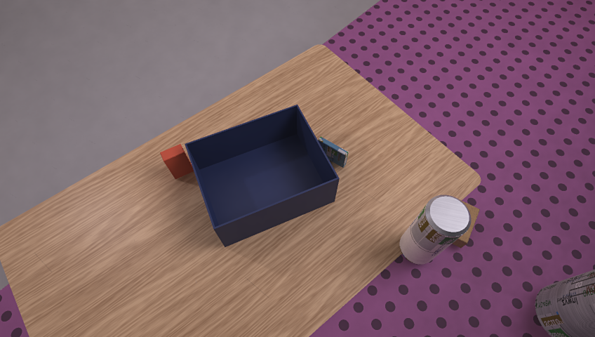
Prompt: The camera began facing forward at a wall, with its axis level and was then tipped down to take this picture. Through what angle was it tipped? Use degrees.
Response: 61 degrees.

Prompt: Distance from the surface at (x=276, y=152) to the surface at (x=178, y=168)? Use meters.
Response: 0.16 meters.

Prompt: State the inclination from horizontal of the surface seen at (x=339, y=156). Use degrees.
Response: 89 degrees.

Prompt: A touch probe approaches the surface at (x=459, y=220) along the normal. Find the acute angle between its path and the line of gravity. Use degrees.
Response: 0 degrees.

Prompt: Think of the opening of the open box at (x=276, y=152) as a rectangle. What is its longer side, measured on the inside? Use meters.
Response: 0.18 meters.

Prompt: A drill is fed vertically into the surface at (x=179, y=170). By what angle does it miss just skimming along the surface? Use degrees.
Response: 0 degrees.

